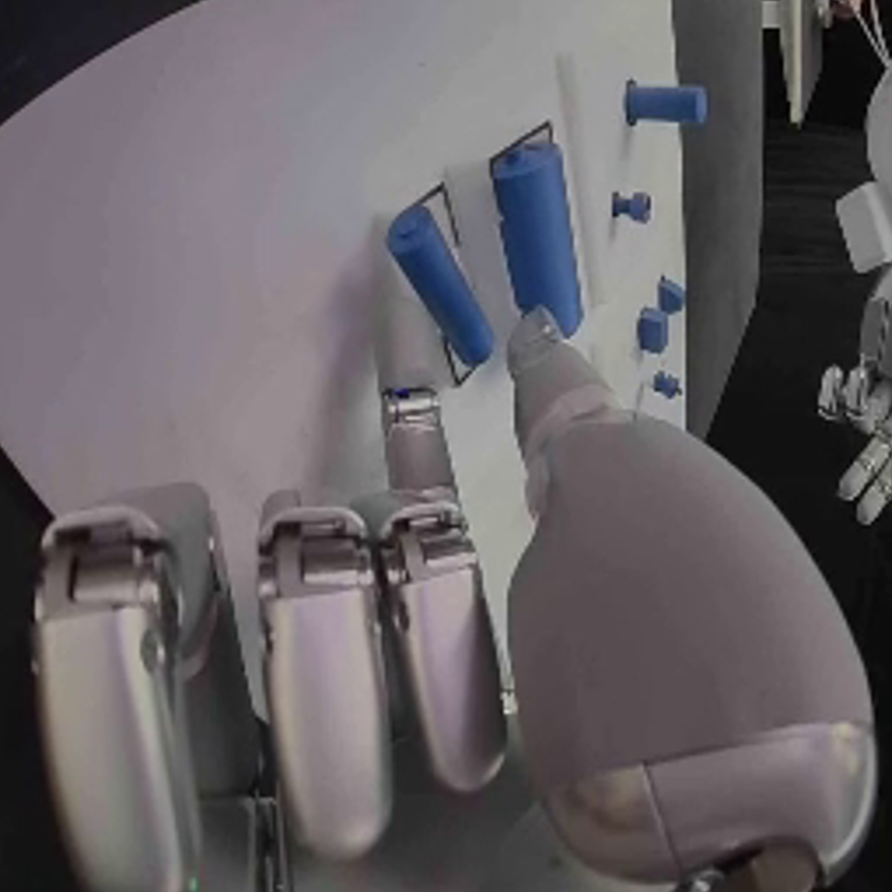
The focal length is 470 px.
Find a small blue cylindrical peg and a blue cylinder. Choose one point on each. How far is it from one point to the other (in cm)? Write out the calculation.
Small blue cylindrical peg: pixel (641, 103), depth ~ 22.5 cm
Blue cylinder: pixel (529, 190), depth ~ 15.1 cm
Gap in the image plane ~ 10.1 cm
Depth gap = 22.5 - 15.1 = 7.4 cm
Distance = sqrt(gap in the image plane**2 + depth gap**2) = sqrt(10.1**2 + 7.4**2) = 12.5 cm
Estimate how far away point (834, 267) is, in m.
1.37
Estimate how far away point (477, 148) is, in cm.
16.4
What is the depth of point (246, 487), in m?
0.12
